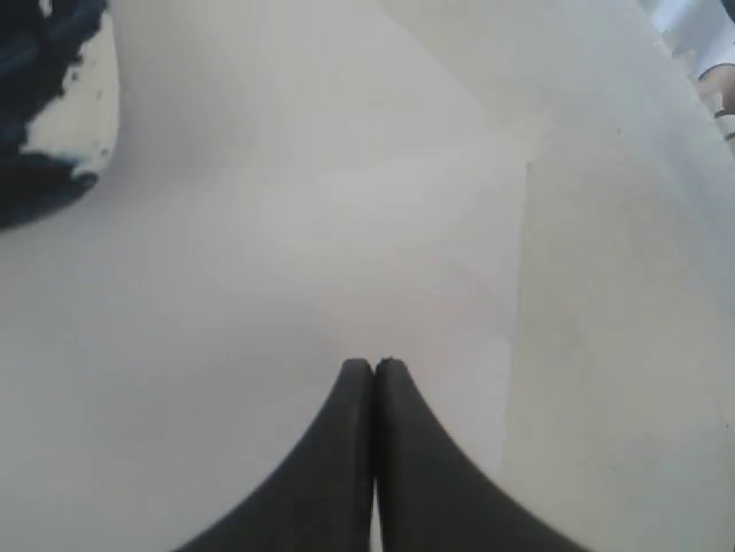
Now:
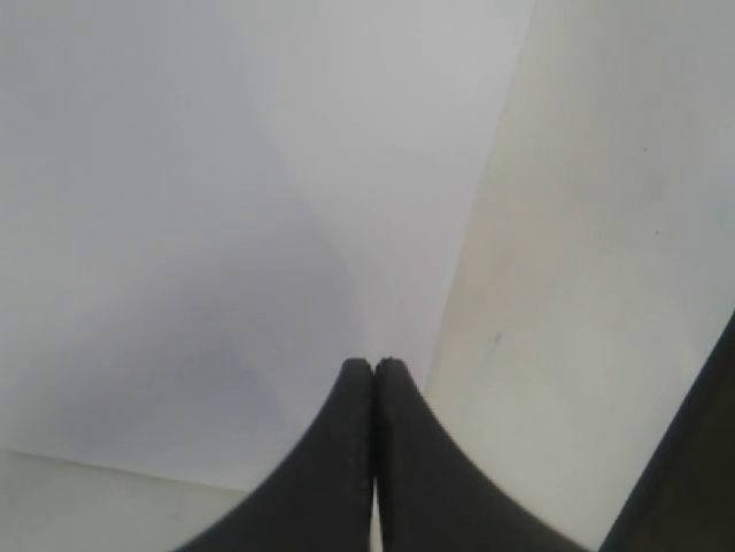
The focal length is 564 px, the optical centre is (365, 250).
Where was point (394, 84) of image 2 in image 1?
hidden
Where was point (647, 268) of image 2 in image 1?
out of view
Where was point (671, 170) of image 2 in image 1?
[645, 484]
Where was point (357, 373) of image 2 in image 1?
on the gripper
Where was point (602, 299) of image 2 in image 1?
out of view
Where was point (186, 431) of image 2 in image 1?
out of view
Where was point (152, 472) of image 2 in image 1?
out of view
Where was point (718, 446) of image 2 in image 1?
out of view
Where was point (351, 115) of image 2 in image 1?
hidden
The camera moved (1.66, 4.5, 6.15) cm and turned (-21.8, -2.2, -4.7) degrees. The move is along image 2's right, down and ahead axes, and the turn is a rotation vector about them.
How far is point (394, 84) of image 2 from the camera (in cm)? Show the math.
In image 1: hidden, so can't triangulate
Estimated depth ≈ 14.6 cm
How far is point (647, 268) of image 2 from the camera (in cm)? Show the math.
In image 1: out of view, so can't triangulate
Estimated depth ≈ 21.2 cm
